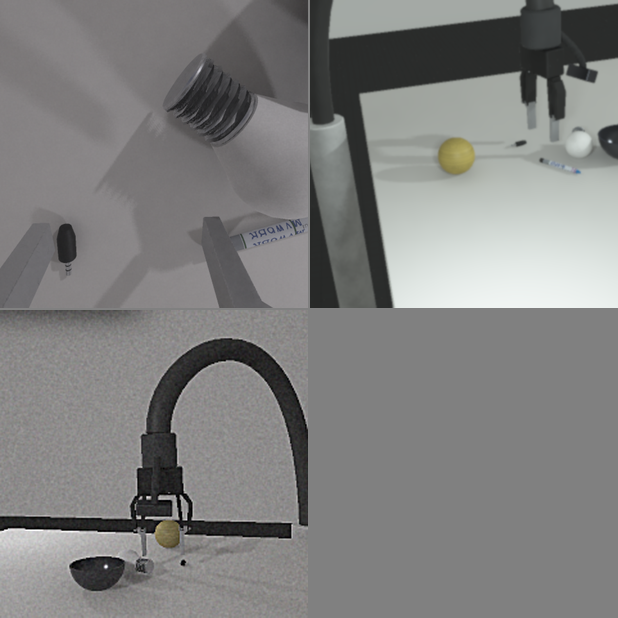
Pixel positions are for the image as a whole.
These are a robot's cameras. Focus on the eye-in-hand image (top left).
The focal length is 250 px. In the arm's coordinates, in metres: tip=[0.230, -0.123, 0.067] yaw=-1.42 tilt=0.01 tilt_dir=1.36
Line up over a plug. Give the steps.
Plug: at (66, 246)
Going straight down, the gripper lands at: (132, 197)
Gap right in the image ≈ -0.037 m
Gap up in the image ≈ -0.024 m
Image right, in the arm's axes = (cos(yaw), sin(yaw)) = (cos(-1.42), sin(-1.42)) = (0.150, -0.989)
Image up, in the arm's axes = (-sin(yaw), cos(yaw)) = (0.989, 0.150)
Move = gap right × image right + gap up × image up = -0.037 × (0.150, -0.989) + (-0.024) × (0.989, 0.150) = (-0.029, 0.033) m
Goal = tip + move = (0.230, -0.123) + (-0.029, 0.033) = (0.201, -0.090) m
Length of the move = √((-0.029)² + 0.033²) = 0.044 m
Lined up before the move (within 0.02 m)? 0.044 ≥ 0.02, so no
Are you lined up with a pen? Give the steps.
Pen: at (291, 227)
Going straight down, the gripper lands at: (132, 197)
Gap right in the image ≈ 0.090 m
Gap up in the image ≈ -0.019 m
Image right, in the arm's axes = (cos(yaw), sin(yaw)) = (cos(-1.42), sin(-1.42)) = (0.150, -0.989)
Image up, in the arm's axes = (-sin(yaw), cos(yaw)) = (0.989, 0.150)
Move = gap right × image right + gap up × image up = 0.090 × (0.150, -0.989) + (-0.019) × (0.989, 0.150) = (-0.005, -0.092) m
Goal = tip + move = (0.230, -0.123) + (-0.005, -0.092) = (0.225, -0.215) m
Length of the move = √((-0.005)² + (-0.092)²) = 0.092 m
Lined up (within 0.02 m)? 0.092 ≥ 0.02, so no
